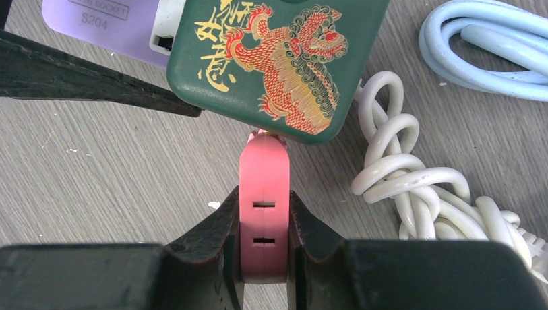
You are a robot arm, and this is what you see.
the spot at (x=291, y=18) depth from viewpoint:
0.083 m
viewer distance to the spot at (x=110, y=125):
0.190 m
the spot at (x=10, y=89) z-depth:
0.074 m
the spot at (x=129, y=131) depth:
0.189 m
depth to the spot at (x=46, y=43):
0.185 m
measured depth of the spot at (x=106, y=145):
0.193 m
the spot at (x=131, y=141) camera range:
0.190 m
